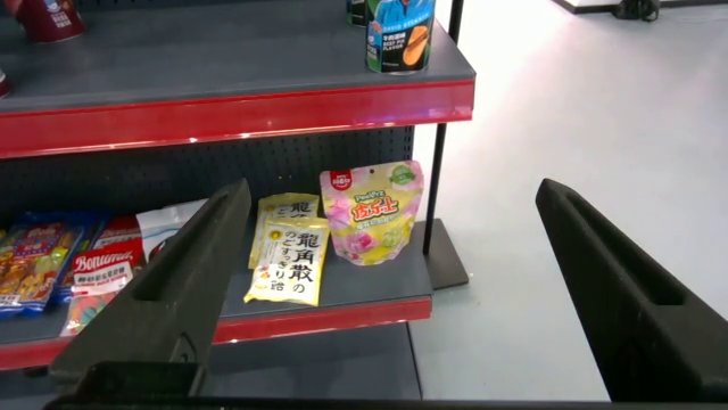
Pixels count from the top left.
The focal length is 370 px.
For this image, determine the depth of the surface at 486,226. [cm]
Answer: about 150.7 centimetres
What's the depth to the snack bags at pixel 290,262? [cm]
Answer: about 70.8 centimetres
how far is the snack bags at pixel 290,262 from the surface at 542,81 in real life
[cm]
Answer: about 209.9 centimetres
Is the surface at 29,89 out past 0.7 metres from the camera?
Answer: no
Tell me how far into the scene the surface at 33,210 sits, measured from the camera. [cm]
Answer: about 80.4 centimetres
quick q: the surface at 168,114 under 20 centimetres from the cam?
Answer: no
